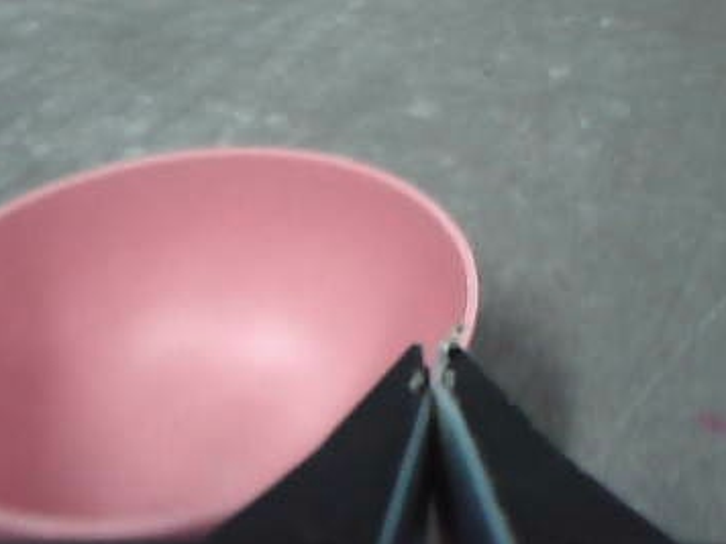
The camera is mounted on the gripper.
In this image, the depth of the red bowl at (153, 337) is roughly 29.7cm.
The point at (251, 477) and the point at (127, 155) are 22.7cm apart.
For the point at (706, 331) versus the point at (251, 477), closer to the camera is the point at (251, 477).
